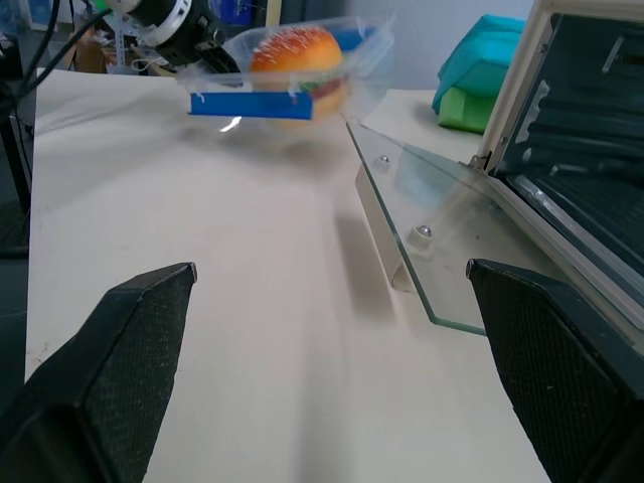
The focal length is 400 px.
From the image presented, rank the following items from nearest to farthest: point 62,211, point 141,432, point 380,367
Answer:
1. point 141,432
2. point 380,367
3. point 62,211

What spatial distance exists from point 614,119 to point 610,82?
3.9cm

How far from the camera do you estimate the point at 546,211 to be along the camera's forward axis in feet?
1.080

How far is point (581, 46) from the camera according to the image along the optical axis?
1.099ft

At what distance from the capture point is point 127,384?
0.064 metres

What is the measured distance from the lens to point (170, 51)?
1.216 feet

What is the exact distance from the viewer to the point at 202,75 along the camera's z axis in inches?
15.15

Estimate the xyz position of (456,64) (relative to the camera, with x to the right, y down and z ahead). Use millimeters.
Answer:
(203, -255, 578)

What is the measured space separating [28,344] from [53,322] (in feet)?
0.057

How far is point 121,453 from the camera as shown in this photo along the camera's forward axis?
0.200 feet

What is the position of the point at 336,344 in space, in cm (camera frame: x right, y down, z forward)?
(1.1, 5.7, 21.7)

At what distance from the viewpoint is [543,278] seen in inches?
3.08

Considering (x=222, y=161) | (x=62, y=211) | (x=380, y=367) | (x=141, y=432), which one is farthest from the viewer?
(x=222, y=161)

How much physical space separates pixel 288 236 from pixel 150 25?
0.226m

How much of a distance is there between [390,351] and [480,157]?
25.5 cm

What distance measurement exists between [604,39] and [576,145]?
93mm

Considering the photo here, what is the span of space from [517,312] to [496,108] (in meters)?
0.350

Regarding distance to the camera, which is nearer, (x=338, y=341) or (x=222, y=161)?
(x=338, y=341)

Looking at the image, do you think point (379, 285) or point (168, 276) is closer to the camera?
point (168, 276)

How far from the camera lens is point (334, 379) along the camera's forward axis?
197 millimetres

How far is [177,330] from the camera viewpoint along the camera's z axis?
0.290ft

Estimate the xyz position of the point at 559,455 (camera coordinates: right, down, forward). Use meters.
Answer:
(0.041, 0.036, 0.066)

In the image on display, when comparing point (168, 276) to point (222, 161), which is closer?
point (168, 276)
